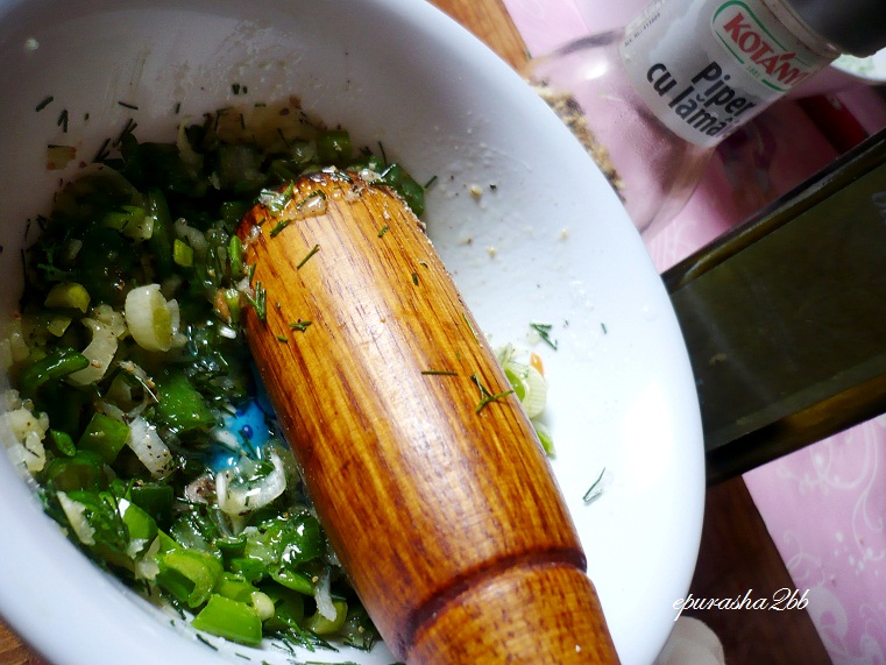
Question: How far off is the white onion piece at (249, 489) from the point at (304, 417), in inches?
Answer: 1.0

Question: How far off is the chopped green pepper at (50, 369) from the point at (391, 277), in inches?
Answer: 2.7

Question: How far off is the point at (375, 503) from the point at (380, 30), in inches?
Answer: 4.0

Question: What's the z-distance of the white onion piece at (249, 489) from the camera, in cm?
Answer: 22.9

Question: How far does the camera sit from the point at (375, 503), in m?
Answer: 0.204

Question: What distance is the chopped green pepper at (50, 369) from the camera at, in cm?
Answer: 20.6

